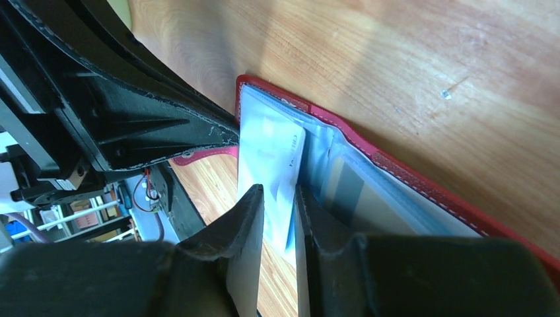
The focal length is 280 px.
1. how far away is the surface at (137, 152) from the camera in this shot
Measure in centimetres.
17.4
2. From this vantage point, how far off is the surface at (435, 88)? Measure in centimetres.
8.7
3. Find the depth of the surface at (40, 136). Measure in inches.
5.4
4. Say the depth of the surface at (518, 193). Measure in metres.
0.077
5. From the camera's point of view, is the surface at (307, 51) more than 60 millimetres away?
Yep
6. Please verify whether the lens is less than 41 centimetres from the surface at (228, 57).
Yep
